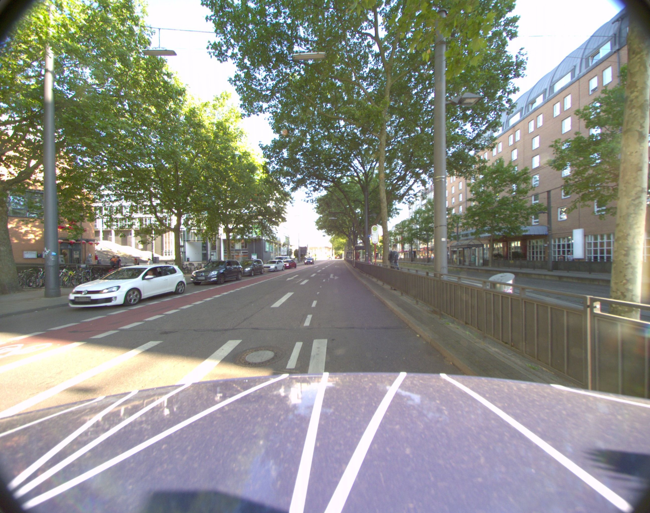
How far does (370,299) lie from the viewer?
8782mm

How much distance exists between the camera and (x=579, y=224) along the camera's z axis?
27324mm

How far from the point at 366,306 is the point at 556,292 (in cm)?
933

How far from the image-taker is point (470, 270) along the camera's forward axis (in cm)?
2331

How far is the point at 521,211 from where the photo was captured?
2234 centimetres

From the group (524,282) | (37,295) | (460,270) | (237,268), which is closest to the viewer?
(37,295)

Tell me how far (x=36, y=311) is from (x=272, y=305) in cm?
781

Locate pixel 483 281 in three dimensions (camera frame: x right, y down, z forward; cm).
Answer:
(1027, 145, 1495)

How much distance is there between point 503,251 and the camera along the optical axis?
4011cm

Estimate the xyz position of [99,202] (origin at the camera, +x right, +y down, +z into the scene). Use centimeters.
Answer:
(-1971, -489, 1988)

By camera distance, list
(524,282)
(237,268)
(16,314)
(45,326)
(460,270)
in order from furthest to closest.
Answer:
(460,270)
(237,268)
(524,282)
(16,314)
(45,326)

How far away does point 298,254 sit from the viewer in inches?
2857

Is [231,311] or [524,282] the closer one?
[231,311]

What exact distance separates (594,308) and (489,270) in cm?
1432

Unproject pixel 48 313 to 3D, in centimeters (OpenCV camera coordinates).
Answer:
(-954, 189, 782)

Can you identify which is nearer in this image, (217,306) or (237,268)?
(217,306)

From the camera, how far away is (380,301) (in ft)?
25.5

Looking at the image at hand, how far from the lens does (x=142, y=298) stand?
861 cm

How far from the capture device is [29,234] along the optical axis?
2714 centimetres

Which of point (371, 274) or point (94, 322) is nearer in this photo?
point (94, 322)

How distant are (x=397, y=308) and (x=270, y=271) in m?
24.9

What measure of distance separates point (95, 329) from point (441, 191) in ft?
30.1

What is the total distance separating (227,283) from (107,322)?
9675mm
